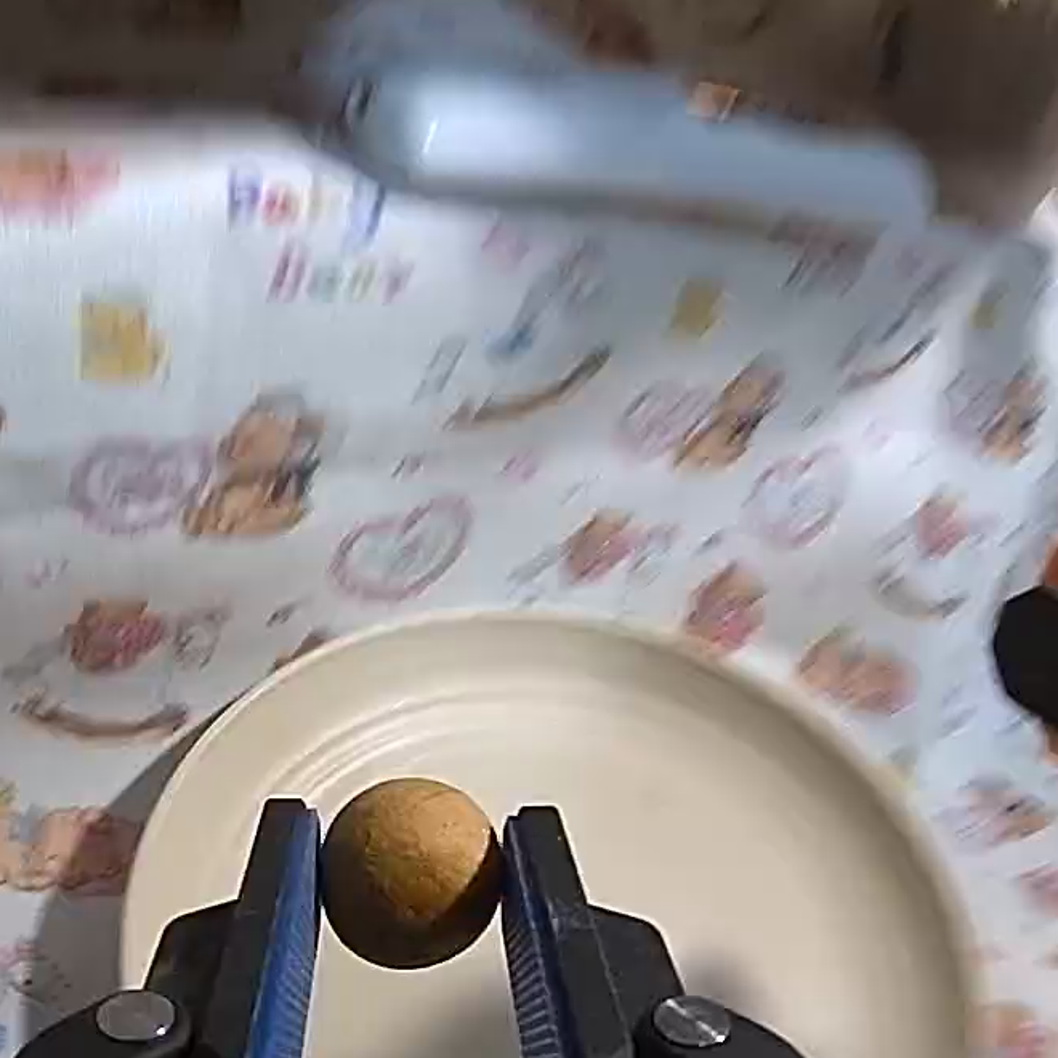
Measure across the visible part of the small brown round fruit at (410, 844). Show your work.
Real size ~ 2.3 cm
Edges: (410, 778), (410, 967)
Apparent size = 967 - 778 = 189 px
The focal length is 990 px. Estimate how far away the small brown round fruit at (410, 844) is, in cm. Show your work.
Depth = focal length * real size / apparent size = 990 * 2.3 / 189 = 12.0 cm
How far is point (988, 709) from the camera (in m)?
0.352
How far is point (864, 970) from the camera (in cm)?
21.5
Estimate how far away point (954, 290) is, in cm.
25.9
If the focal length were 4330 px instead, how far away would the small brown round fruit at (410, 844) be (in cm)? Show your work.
Depth = focal length * real size / apparent size = 4330 * 2.3 / 189 = 52.7 cm
